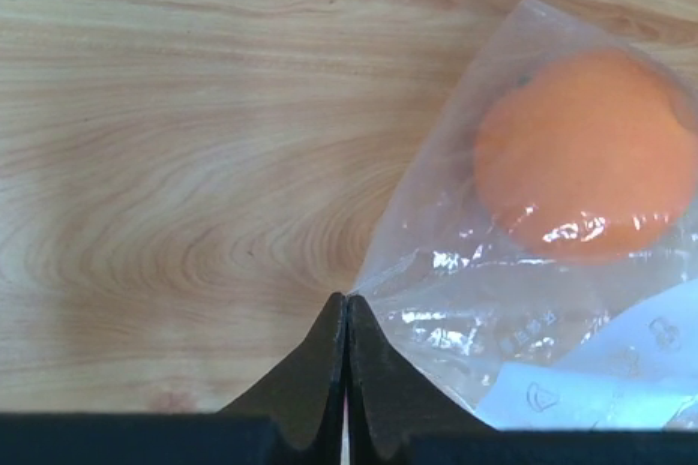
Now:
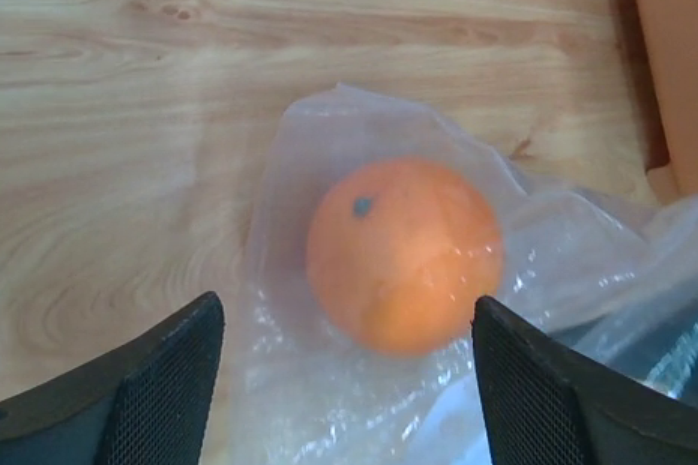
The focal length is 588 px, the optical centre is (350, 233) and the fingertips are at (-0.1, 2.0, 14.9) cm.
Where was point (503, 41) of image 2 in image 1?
[664, 38]
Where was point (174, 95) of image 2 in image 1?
[341, 42]
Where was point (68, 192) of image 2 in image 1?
[227, 126]
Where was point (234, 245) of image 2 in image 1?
[377, 209]
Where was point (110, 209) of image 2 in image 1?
[265, 151]
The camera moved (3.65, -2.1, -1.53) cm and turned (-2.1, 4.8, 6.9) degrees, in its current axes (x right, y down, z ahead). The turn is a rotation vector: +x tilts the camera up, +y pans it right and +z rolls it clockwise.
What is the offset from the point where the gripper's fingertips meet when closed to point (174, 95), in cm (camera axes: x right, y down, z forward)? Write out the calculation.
Match in image 1: (341, 42)
Lens distortion: small
With the camera's turn undone = (341, 42) rotated by (2.1, -4.8, -6.9) degrees = (267, 22)
Disparity in x = 267 - 174 = 93 px
Pixels from centre = 267 - 350 = -83 px
Depth = (focal length * move right - pixels from centre * move ahead) / disparity = (588 * 3.65 - (-83) * (-1.53)) / 93 = (2146.2 - 126.99) / 93 = 2019.21 / 93 = 21.7 cm
Right of the camera = (x - centre x) * depth / focal length = (174 - 350) * 21.7 / 588 = -6.5 cm
Down from the camera = (y - centre y) * depth / focal length = (95 - 233) * 21.7 / 588 = -5.1 cm
Offset = (right, down, depth) - fingertips = (-6.5, -5.1, 21.7) - (-0.1, 2.0, 14.9) = (-6.4, -7.1, 6.8) cm
Would closing now pinch that exact spot? no
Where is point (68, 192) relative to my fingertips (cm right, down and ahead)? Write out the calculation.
Match in image 1: (227, 126)
Lens distortion: small
With the camera's turn undone = (227, 126) rotated by (2.1, -4.8, -6.9) degrees = (160, 120)
Disparity in x = 160 - 68 = 92 px
Pixels from centre = 160 - 350 = -190 px
Depth = (focal length * move right - pixels from centre * move ahead) / disparity = (588 * 3.65 - (-190) * (-1.53)) / 92 = (2146.2 - 290.7) / 92 = 1855.5 / 92 = 20.2 cm
Right of the camera = (x - centre x) * depth / focal length = (68 - 350) * 20.2 / 588 = -9.7 cm
Down from the camera = (y - centre y) * depth / focal length = (192 - 233) * 20.2 / 588 = -1.4 cm
Offset = (right, down, depth) - fingertips = (-9.7, -1.4, 20.2) - (-0.1, 2.0, 14.9) = (-9.6, -3.4, 5.3) cm
Would closing now pinch that exact spot? no
